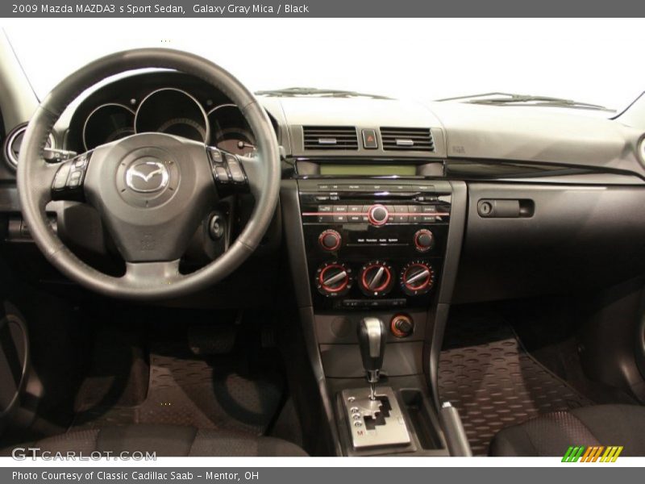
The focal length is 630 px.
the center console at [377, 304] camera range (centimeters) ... 113.9
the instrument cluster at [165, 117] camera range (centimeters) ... 110.2
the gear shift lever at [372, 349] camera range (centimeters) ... 101.5
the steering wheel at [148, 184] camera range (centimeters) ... 91.5
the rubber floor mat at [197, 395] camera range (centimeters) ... 137.1
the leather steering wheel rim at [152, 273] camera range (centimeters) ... 91.2
